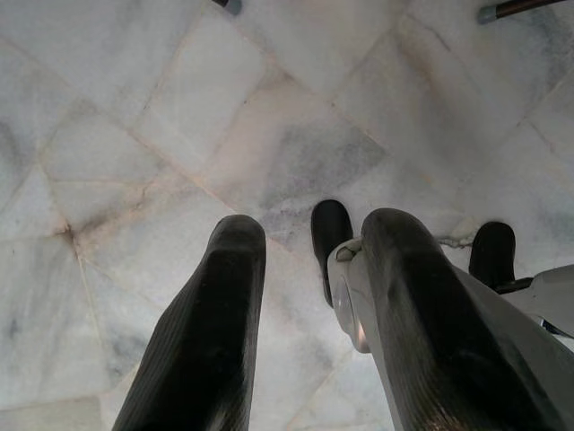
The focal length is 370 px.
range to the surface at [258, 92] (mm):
651
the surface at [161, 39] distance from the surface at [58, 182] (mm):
319
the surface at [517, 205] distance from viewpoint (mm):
648
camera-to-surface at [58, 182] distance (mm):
662
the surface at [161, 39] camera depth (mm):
651
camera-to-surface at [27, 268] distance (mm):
677
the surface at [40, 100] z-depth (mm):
663
